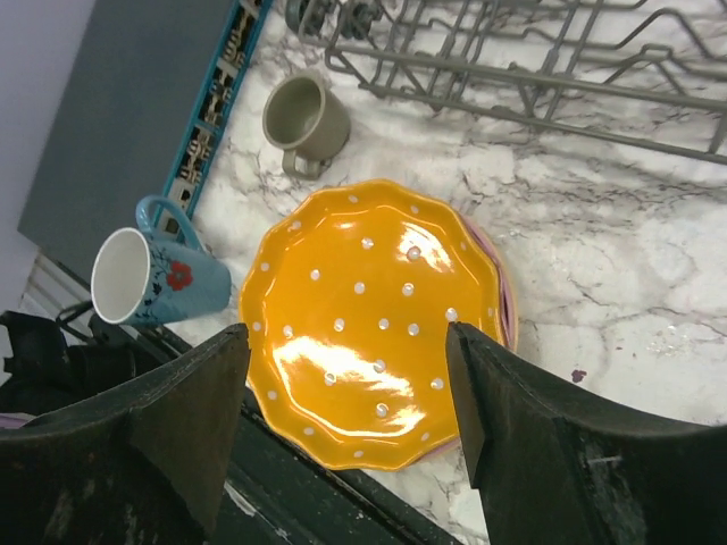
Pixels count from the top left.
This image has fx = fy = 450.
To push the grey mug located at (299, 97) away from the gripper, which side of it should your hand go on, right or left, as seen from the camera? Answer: right
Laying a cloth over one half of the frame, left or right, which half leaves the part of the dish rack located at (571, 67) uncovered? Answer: left
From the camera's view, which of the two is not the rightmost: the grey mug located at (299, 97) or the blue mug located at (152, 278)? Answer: the blue mug
